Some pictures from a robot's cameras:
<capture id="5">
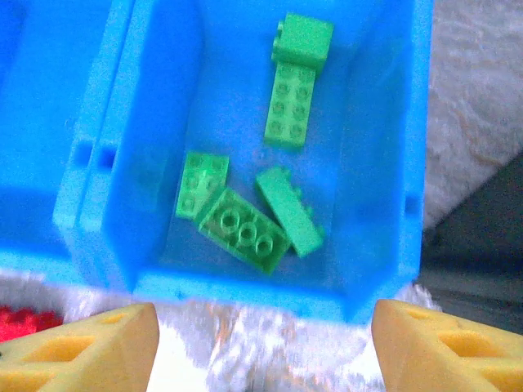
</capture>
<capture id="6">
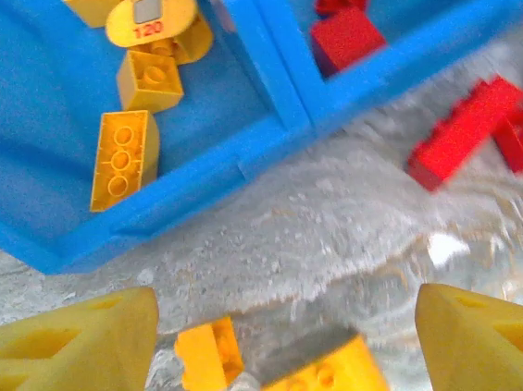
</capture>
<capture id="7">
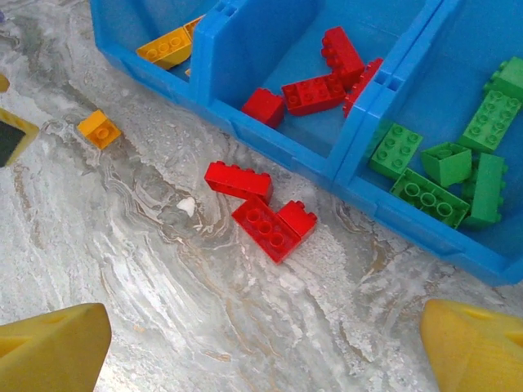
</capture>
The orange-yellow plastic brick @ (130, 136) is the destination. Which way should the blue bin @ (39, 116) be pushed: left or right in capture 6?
Right.
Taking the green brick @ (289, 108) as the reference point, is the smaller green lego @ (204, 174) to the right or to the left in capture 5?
Left.
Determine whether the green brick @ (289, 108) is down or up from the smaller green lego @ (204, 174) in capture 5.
Up.
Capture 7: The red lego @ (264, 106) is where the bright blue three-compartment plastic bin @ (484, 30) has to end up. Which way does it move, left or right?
Left.
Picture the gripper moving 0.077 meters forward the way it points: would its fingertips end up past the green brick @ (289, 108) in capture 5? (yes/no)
No.
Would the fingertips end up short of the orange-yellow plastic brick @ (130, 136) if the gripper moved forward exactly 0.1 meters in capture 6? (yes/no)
Yes.
